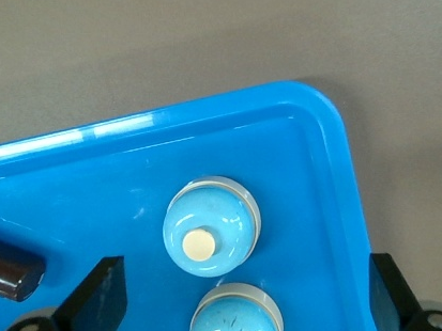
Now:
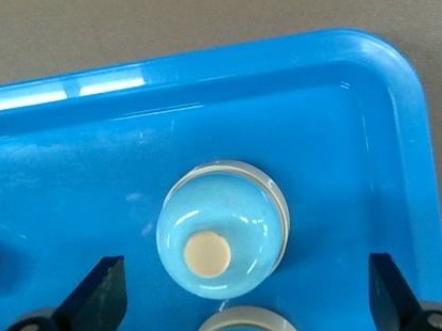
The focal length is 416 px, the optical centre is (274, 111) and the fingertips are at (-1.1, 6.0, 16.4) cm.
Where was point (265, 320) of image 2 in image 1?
[247, 291]
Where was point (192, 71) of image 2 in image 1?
[181, 116]
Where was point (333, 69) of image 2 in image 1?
[282, 108]
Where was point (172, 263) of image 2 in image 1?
[175, 253]
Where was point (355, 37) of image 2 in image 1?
[295, 87]
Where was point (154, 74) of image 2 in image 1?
[153, 120]
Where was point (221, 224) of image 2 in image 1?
[208, 223]
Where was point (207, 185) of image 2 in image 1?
[196, 196]
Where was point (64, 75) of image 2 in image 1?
[82, 126]
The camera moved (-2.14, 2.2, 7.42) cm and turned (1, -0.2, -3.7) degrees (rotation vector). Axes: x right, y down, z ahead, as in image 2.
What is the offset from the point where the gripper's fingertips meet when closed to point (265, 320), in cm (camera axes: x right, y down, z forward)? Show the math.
Same point in image 1: (247, 291)
Lens distortion: small
Without the rotation = (247, 291) rotated by (-1, 0.2, 3.7) degrees = (236, 298)
Parallax in x = 236 − 265 = -29 px
Pixels from centre = 236 − 274 = -38 px
Depth = (focal length × move right − pixels from centre × move ahead) ÷ parallax = (416 × (-2.14) − (-38) × 7.42) ÷ (-29) = (-890.24 − (-281.96)) ÷ (-29) = -608.28 ÷ (-29) = 21.0 cm
Right of the camera ≈ -0.4 cm
Down from the camera ≈ 10.7 cm
From the fingertips = (right, down, depth) − fingertips = (-0.4, 10.7, 21.0) − (-1.1, 6.0, 16.4) = (0.7, 4.7, 4.6) cm
Is that point where the fingertips would close? no
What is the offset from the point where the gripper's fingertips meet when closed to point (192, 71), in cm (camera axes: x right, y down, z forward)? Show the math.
Same point in image 1: (181, 116)
Lens distortion: small
Without the rotation = (181, 116) rotated by (-1, 0.2, 3.7) degrees = (182, 117)
Parallax in y = 117 − 71 = 46 px
Pixels from centre = 117 − 111 = 6 px
Depth = (focal length × move down − pixels from centre × move ahead) ÷ parallax = (416 × 2.2 − 6 × 7.42) ÷ 46 = (915.2 − 44.52) ÷ 46 = 870.68 ÷ 46 = 18.9 cm
Right of the camera = (x − centre x) × depth ÷ focal length = (192 − 274) × 18.9 ÷ 416 = -3.7 cm
Down from the camera = (y − centre y) × depth ÷ focal length = (71 − 111) × 18.9 ÷ 416 = -1.8 cm
From the fingertips = (right, down, depth) − fingertips = (-3.7, -1.8, 18.9) − (-1.1, 6.0, 16.4) = (-2.6, -7.8, 2.5) cm
Is that point where the fingertips would close? no
